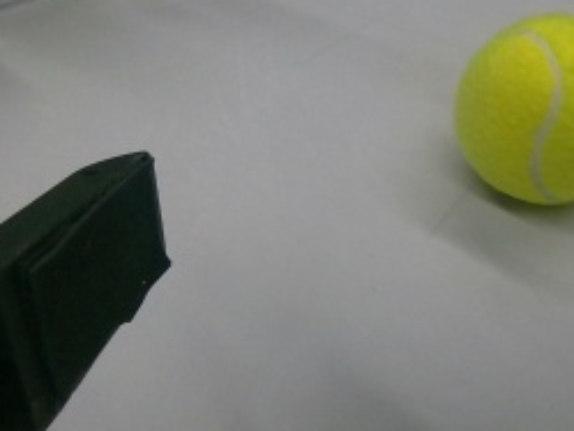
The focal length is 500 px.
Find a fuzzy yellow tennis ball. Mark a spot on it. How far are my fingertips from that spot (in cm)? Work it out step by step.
Where the fingertips would meet: pixel (402, 192), depth ≈ 11.2 cm
Fuzzy yellow tennis ball: pixel (556, 95), depth ≈ 14.8 cm
Forward = object depth − fingertip depth = 14.8 − 11.2 = 3.6 cm
Right of the fingertips ≈ 4.9 cm
Down from the fingertips ≈ -2.6 cm
Straight-line distance = √(forward² + right² + down²) = √(3.6² + 4.9² + (-2.6)²) = 6.6 cm
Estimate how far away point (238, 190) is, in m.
0.193
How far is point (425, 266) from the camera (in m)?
0.166
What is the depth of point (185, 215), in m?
0.183
